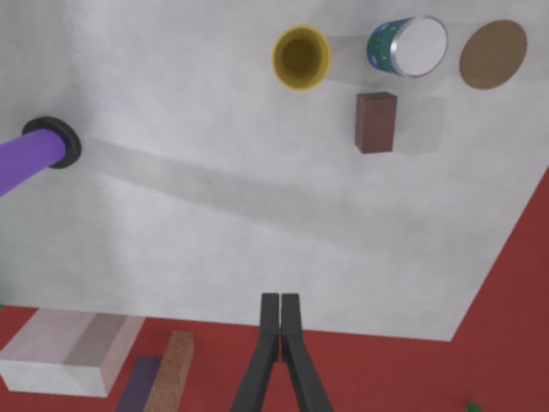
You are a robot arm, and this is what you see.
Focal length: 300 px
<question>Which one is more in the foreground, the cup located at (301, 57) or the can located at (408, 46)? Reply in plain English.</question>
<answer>Of the cup located at (301, 57) and the can located at (408, 46), the one in front from the camera's view is the can.</answer>
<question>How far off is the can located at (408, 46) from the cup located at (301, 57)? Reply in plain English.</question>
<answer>From the cup located at (301, 57) to the can located at (408, 46) it is 0.167 m.</answer>
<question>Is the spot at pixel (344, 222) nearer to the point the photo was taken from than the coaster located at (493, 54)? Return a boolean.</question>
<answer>false</answer>
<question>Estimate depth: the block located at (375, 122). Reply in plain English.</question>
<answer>The block located at (375, 122) lies at roughly 0.459 m from the camera.</answer>
